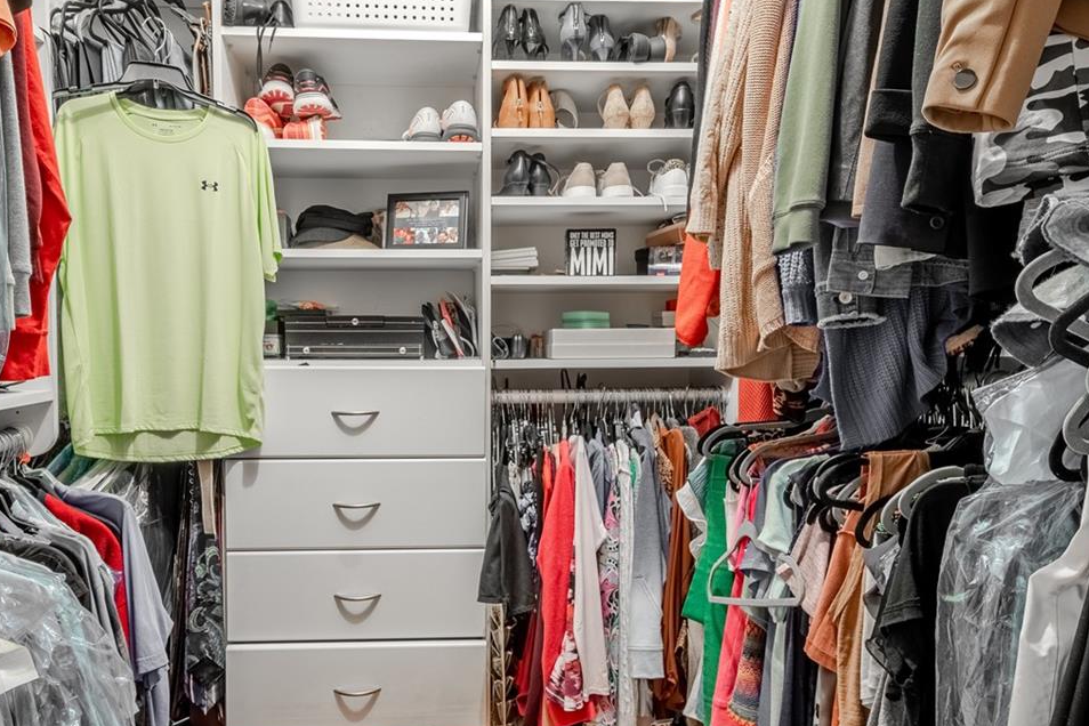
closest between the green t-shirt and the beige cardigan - the beige cardigan
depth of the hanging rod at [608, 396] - 2.48 meters
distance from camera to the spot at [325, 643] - 2.37 meters
